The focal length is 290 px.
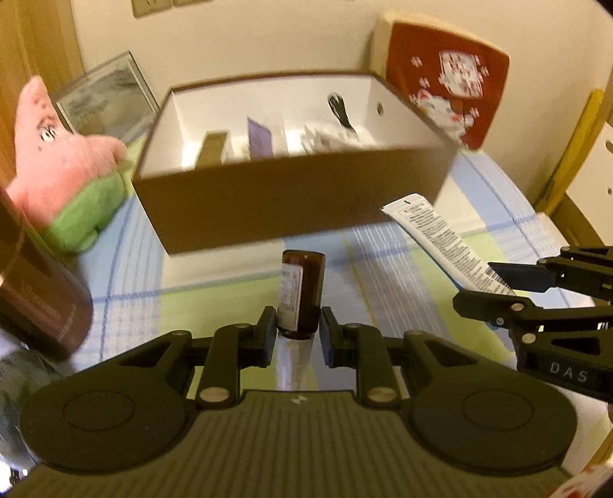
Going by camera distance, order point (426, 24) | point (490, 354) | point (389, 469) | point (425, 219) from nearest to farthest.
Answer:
point (389, 469), point (425, 219), point (490, 354), point (426, 24)

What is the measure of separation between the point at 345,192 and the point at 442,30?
342 millimetres

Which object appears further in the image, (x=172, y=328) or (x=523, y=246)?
(x=523, y=246)

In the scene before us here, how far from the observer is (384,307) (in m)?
0.282

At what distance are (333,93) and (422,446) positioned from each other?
0.493m

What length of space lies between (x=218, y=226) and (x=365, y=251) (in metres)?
0.168

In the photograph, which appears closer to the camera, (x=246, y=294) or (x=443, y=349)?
(x=443, y=349)

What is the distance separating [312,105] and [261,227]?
0.877 ft

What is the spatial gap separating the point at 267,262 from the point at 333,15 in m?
0.544

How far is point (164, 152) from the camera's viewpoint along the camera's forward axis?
0.331m

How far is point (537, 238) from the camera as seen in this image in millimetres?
343

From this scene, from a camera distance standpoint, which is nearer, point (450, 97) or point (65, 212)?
point (65, 212)

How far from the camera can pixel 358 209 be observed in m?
0.319

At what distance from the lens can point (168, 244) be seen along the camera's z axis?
298 mm

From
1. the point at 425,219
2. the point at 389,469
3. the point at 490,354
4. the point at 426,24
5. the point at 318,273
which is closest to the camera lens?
the point at 389,469

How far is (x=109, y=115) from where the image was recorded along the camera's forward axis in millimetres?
409

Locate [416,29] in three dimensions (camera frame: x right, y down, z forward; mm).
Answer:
(186, -337, 327)

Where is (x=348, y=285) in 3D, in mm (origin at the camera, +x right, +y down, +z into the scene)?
(53, 44, 299)

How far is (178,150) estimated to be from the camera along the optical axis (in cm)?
40.8

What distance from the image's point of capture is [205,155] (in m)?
0.338

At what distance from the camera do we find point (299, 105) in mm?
444

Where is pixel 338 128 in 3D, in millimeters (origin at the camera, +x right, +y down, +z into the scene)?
(61, -180, 416)

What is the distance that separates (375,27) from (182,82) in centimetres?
42.9
